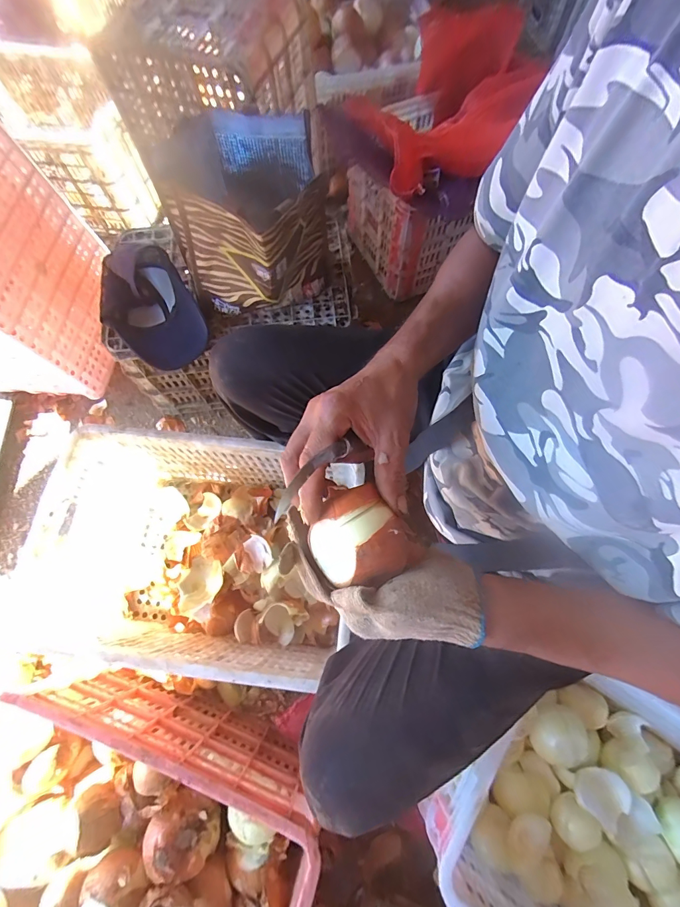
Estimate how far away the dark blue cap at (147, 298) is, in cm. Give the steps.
Opposite edges: (114, 247), (188, 365)
Actual size ≈ 25.4 cm
Size in pixels = √((188 - 114)² + (365 - 247)²) = 139 px
Focal length ≈ 380 px
Distance from the camera = focal length · actual size / size in pixels = 380 · 25.4 / 139 = 69.4 cm
